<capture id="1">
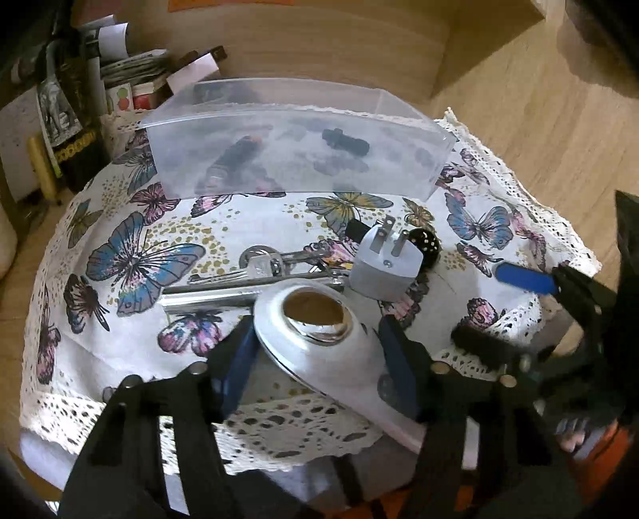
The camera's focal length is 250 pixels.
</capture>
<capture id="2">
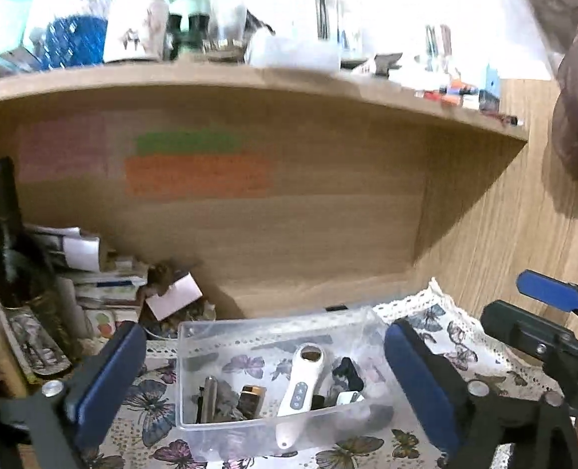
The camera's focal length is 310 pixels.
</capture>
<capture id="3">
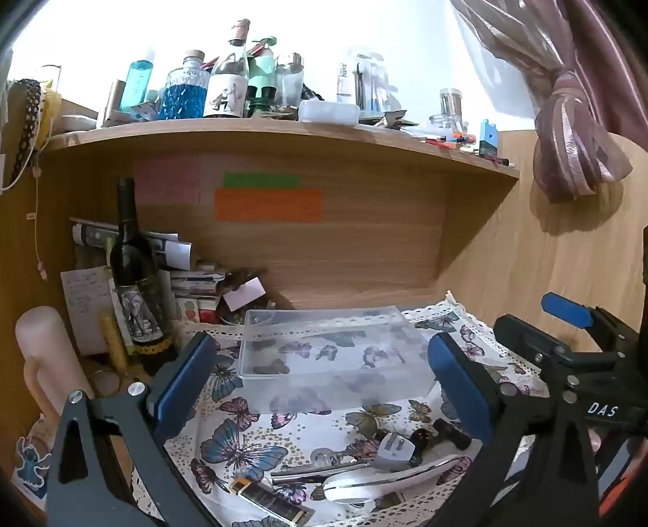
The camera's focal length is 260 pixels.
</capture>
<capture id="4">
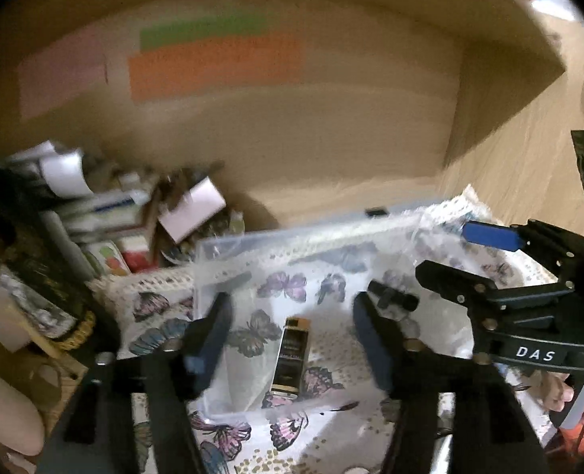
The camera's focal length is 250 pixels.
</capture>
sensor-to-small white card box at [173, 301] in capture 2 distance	0.379m
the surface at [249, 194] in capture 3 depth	0.454m
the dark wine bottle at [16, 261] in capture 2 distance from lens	0.197m
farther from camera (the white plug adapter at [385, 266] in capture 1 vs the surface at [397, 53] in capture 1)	The surface at [397, 53] in capture 1
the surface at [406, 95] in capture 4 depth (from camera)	0.313m
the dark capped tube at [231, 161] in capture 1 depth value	0.167m
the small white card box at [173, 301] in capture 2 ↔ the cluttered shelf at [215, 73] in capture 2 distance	0.296m
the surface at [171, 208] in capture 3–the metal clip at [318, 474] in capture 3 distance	0.483m
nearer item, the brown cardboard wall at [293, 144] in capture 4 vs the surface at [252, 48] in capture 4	The surface at [252, 48] in capture 4
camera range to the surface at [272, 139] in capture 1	0.160m
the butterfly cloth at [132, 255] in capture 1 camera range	0.138m
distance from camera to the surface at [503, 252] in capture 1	0.190m
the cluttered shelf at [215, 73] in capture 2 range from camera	0.185m
